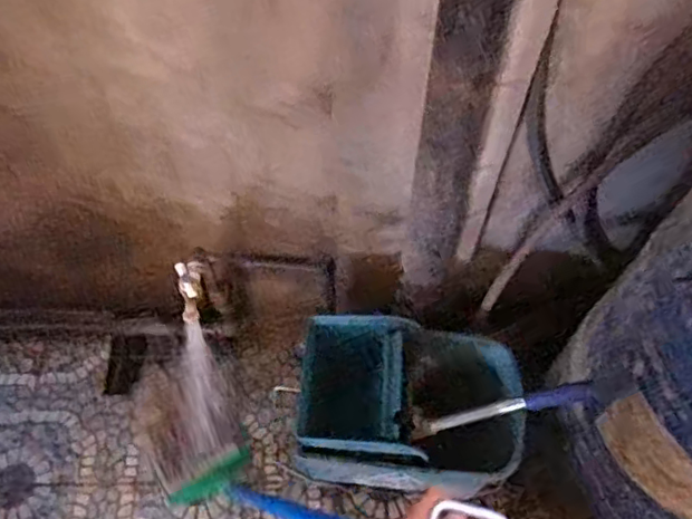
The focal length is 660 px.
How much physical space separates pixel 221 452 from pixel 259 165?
0.612 meters

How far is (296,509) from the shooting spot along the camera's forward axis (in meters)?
0.833

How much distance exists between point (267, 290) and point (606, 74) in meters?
0.825

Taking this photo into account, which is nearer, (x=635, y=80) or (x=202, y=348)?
(x=635, y=80)

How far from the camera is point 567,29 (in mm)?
964

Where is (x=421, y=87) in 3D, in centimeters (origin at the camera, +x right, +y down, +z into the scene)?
(10.8, -24.5, 95.8)

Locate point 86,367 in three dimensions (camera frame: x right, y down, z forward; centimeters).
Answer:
(-61.1, 25.5, 153.4)

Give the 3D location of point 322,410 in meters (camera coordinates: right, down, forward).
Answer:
(-0.041, 0.260, 1.124)

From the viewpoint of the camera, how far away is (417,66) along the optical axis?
923 millimetres

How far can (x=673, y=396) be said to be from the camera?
2.937 ft

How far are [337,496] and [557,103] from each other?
2.940 feet

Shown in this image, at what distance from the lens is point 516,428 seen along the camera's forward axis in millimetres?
1126

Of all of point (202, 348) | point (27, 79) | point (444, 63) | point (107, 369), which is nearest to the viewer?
point (444, 63)

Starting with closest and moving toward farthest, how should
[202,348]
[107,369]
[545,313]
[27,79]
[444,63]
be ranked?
[444,63]
[27,79]
[202,348]
[545,313]
[107,369]

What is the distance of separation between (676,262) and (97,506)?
1.204 meters

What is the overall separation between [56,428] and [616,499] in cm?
119.5

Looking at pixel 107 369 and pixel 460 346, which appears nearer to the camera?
pixel 460 346

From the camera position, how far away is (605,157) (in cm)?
119.3

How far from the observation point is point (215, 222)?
4.338 ft

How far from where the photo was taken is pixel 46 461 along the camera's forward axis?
1.414m

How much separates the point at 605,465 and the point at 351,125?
2.645 feet

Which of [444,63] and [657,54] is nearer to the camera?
[444,63]

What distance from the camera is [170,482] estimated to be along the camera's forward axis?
1.330m
